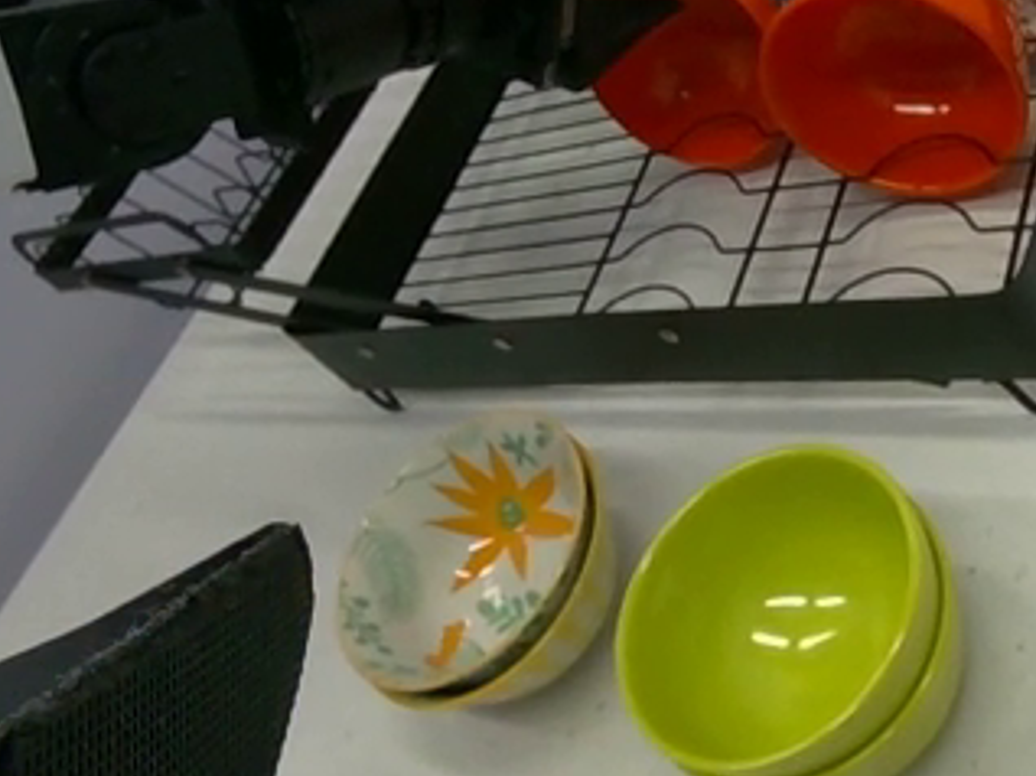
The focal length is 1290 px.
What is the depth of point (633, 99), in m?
0.625
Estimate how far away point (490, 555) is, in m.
0.539
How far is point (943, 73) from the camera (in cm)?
50.7
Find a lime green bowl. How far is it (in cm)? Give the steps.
Location: (777, 643)
Edges: (656, 745), (905, 496)
Apparent size = sqrt((905 - 656)^2 + (745 - 496)^2) = 352 px
Physical size ≈ 10.9 cm
Depth = focal length * physical size / apparent size = 1290 * 10.9 / 352 = 39.9 cm
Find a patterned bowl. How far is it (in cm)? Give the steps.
Location: (464, 562)
Edges: (355, 665), (574, 446)
Apparent size = sqrt((574 - 355)^2 + (665 - 446)^2) = 310 px
Physical size ≈ 11.8 cm
Depth = focal length * physical size / apparent size = 1290 * 11.8 / 310 = 49.1 cm
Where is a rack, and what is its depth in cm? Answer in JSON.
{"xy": [516, 246], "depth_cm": 70.4}
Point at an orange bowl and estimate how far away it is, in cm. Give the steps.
Location: (891, 57)
Edges: (763, 71), (1021, 71)
Apparent size = 1021 - 763 = 258 px
Physical size ≈ 10.5 cm
Depth = focal length * physical size / apparent size = 1290 * 10.5 / 258 = 52.5 cm
